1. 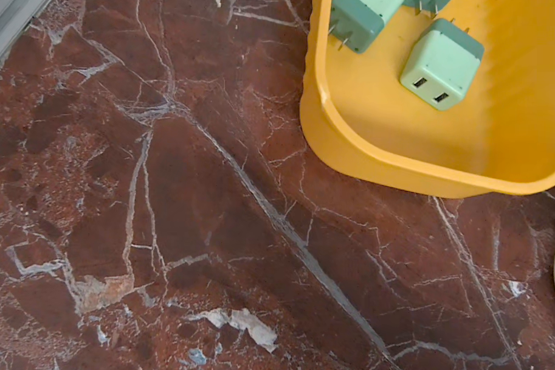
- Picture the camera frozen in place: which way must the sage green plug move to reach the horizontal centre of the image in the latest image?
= left
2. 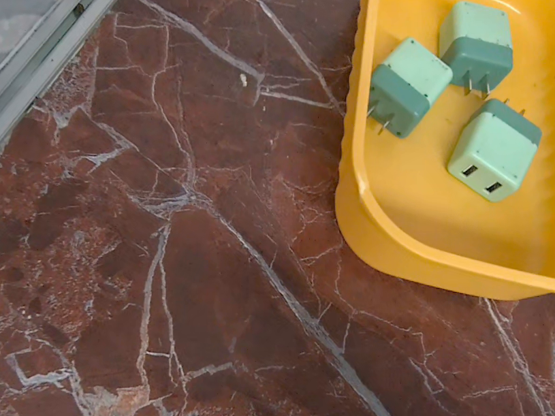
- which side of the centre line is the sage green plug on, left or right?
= right
